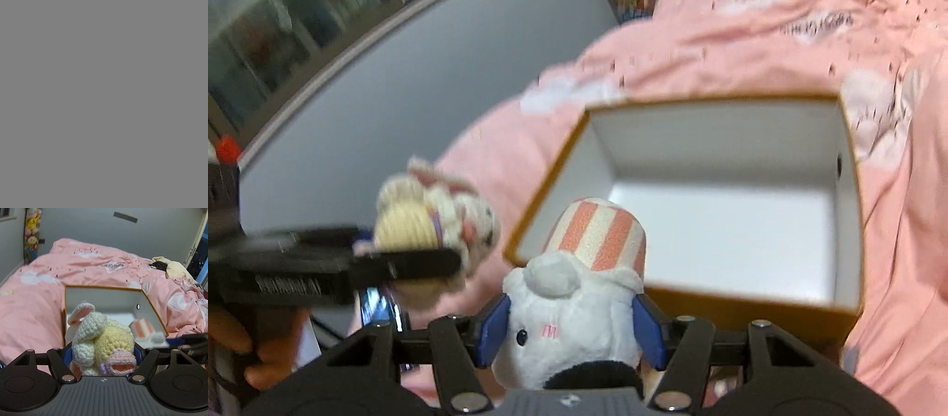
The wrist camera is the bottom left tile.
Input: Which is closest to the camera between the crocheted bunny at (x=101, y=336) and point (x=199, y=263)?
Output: crocheted bunny at (x=101, y=336)
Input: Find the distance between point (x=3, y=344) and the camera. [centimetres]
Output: 16
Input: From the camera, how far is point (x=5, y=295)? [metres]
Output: 0.25
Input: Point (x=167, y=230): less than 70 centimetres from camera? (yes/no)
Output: No
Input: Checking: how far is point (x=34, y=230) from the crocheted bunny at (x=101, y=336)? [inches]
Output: 81
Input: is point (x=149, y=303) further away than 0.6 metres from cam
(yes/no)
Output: No
